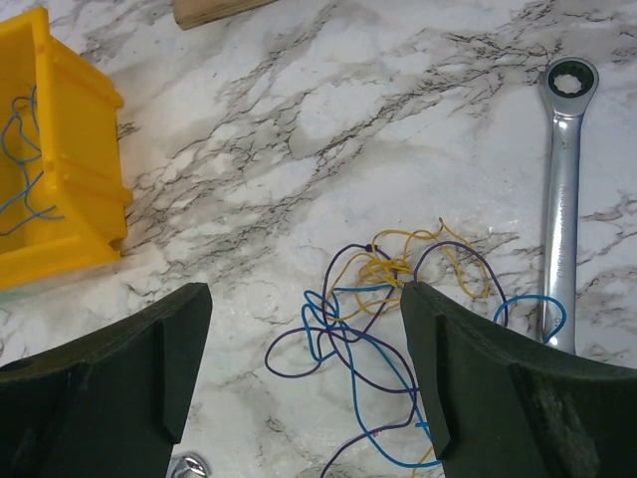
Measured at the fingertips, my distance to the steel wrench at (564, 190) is 19 centimetres.
